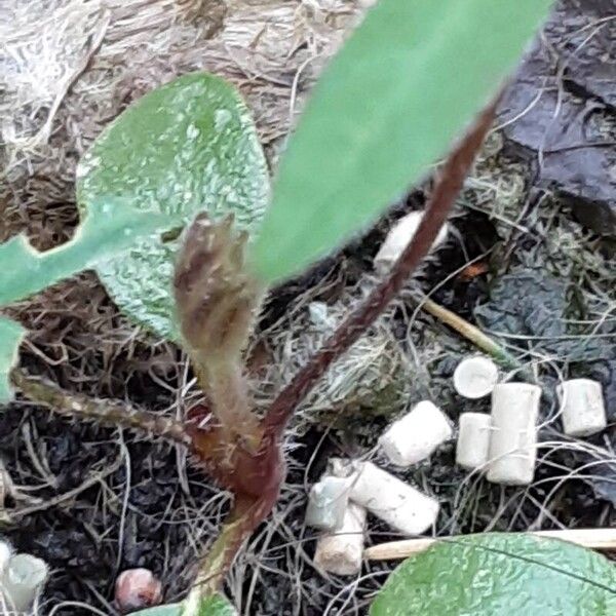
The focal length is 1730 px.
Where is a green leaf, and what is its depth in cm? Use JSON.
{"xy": [174, 180], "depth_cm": 11.0}
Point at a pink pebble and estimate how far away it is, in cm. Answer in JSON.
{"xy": [137, 590], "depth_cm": 11.5}
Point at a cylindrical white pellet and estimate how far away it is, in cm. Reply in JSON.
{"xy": [513, 433], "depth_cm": 11.4}
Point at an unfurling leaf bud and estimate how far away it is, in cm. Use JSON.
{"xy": [215, 291], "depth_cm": 9.6}
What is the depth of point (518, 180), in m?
0.12
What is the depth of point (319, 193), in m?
0.07
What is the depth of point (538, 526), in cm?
11.5
